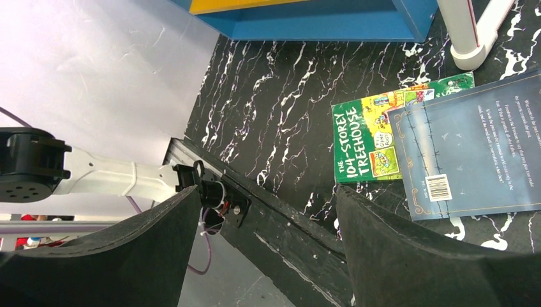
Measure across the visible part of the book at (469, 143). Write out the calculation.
Real size ~ 14.3 cm
Edges: (464, 91), (476, 214)
Apparent size = sqrt((476 - 464)**2 + (214 - 91)**2) = 124 px
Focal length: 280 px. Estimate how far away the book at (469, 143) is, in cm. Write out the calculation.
Depth = focal length * real size / apparent size = 280 * 14.3 / 124 = 32.3 cm
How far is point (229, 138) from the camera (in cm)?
69.6
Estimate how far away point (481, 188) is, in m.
0.310
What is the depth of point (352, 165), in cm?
43.3
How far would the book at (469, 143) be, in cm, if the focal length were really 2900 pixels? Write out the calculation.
Depth = focal length * real size / apparent size = 2900 * 14.3 / 124 = 334.4 cm
